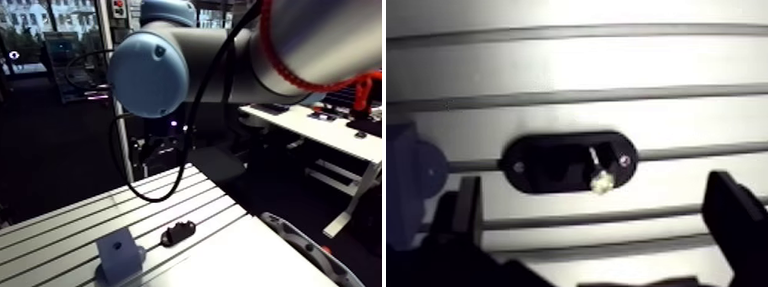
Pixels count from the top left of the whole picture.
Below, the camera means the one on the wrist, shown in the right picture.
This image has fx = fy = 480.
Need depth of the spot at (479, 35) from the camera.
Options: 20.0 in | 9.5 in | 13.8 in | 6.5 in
13.8 in
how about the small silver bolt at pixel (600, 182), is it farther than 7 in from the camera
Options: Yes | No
Yes
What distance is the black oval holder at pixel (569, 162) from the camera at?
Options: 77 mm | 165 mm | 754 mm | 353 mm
353 mm
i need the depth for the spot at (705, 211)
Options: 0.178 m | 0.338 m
0.178 m
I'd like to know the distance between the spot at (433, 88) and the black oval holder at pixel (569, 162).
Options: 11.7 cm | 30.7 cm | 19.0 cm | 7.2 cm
11.7 cm
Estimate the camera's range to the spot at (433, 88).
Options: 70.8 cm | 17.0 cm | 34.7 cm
34.7 cm
